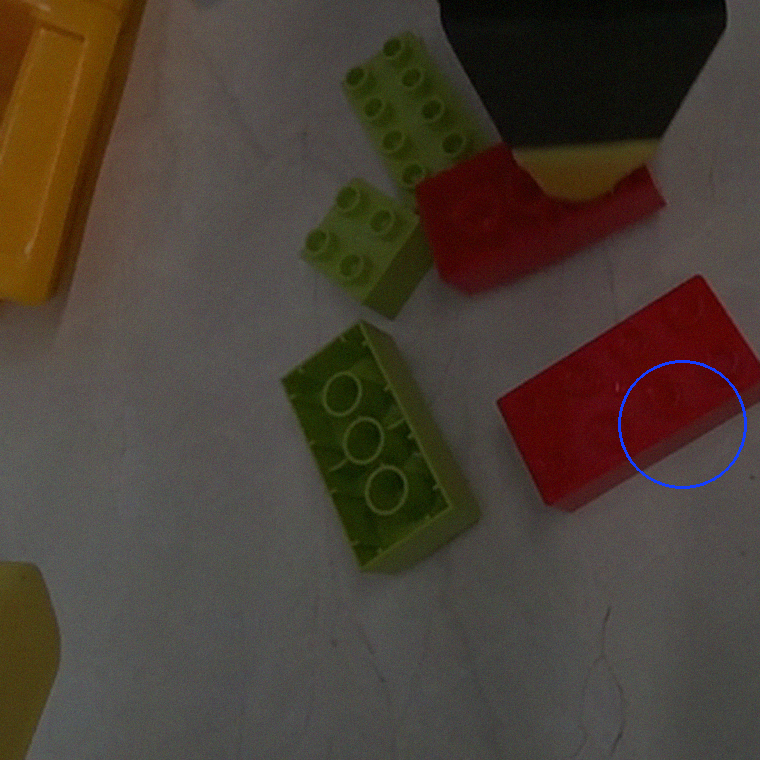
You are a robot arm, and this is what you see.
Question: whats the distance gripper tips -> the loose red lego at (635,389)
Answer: Distance is 5.4 inches.

